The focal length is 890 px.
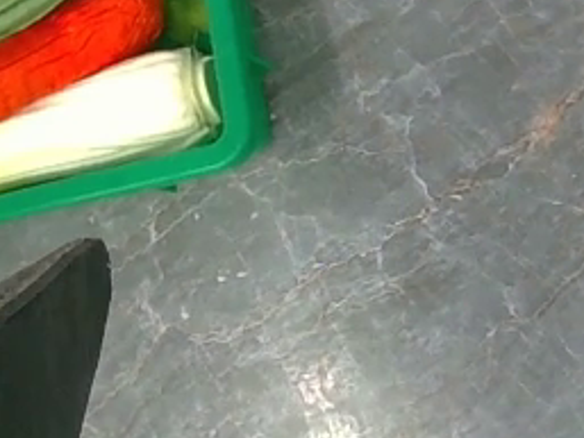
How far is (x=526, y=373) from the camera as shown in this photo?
1.246ft

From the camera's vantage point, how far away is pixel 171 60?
39.0cm

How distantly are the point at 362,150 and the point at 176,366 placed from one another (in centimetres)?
13.8

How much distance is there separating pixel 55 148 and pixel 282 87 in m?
0.107

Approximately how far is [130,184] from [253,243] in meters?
0.073

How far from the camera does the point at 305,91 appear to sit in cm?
42.0

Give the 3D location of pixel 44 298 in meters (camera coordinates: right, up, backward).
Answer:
(-0.034, -0.011, -0.126)

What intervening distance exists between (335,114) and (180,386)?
150 millimetres

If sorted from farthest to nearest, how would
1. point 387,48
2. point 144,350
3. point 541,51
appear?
1. point 144,350
2. point 387,48
3. point 541,51

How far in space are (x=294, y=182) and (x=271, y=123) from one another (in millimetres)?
31

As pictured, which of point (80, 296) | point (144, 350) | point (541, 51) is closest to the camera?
point (80, 296)

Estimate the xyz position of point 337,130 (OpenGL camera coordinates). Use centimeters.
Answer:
(2.2, 4.2, -41.4)

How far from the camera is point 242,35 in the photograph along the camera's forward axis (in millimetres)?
389

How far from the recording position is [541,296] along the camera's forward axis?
0.378m

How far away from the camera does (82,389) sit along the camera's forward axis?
144 millimetres

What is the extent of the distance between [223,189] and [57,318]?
30.3 cm

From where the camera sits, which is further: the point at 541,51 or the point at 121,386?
the point at 121,386

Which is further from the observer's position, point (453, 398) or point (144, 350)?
point (144, 350)

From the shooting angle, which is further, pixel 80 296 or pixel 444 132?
pixel 444 132

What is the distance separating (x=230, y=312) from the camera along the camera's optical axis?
430 mm

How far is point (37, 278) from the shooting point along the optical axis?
131mm

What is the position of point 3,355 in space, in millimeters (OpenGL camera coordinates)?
(-35, -16, -113)

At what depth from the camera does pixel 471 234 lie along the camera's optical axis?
39.0 cm
